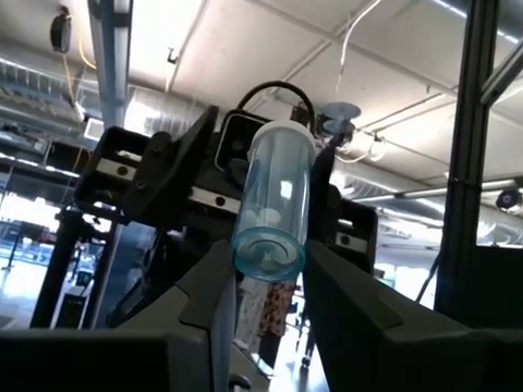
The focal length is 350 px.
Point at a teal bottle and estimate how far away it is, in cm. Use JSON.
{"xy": [271, 201], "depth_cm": 10.8}
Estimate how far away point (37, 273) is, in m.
4.946
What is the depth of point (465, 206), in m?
0.455
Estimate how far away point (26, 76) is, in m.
3.692
